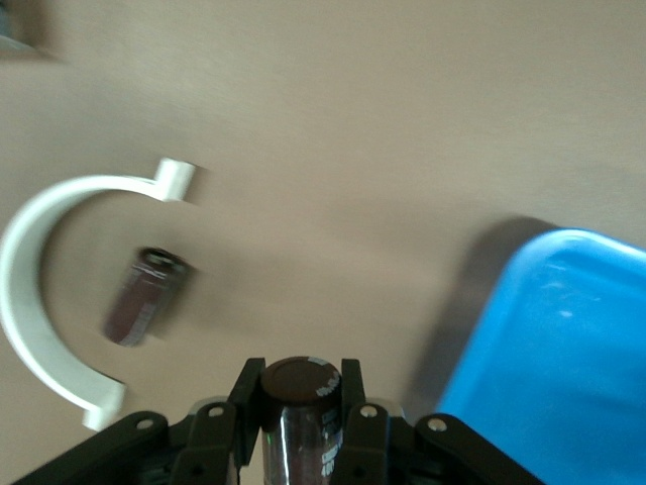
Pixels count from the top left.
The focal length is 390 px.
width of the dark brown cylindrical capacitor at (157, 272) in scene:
0.026 m
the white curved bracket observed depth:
0.274 m
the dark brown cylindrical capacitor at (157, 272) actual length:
0.066 m
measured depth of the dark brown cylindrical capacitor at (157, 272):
0.241 m
